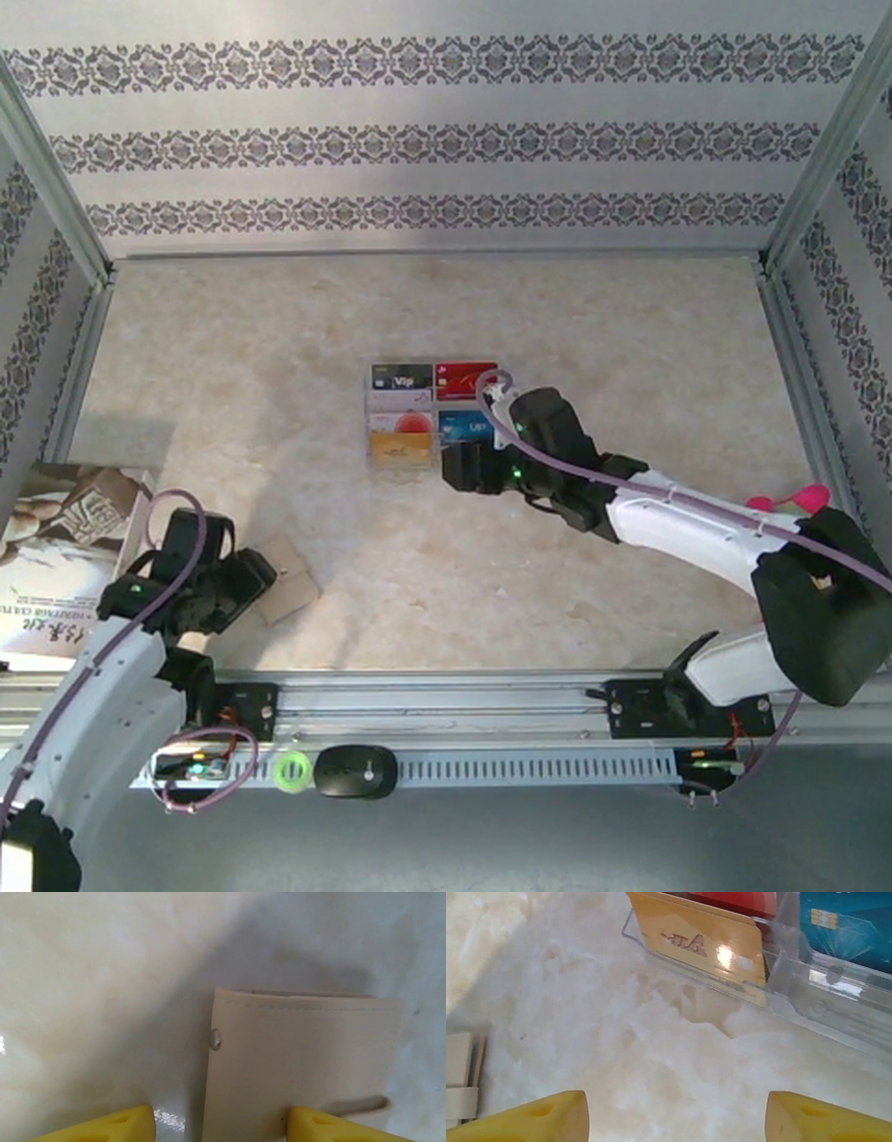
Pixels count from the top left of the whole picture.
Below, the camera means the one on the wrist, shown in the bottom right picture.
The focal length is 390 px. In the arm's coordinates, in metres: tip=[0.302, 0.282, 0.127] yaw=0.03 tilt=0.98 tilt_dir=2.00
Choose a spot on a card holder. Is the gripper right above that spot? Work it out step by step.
Card holder: pixel (447, 1073)
Going straight down, the gripper lands at: (796, 1123)
Gap right in the image ≈ -0.255 m
Gap up in the image ≈ 0.038 m
Image right, in the arm's axes = (cos(yaw), sin(yaw)) = (cos(0.03), sin(0.03)) = (1.000, 0.030)
Image up, in the arm's axes = (-sin(yaw), cos(yaw)) = (-0.030, 1.000)
Move = gap right × image right + gap up × image up = -0.255 × (1.000, 0.030) + 0.038 × (-0.030, 1.000) = (-0.256, 0.030) m
Target = tip + move = (0.302, 0.282) + (-0.256, 0.030) = (0.046, 0.312) m
Distance to move = √((-0.256)² + 0.030²) = 0.258 m
Lined up (within 0.02 m)? 0.258 ≥ 0.02, so no
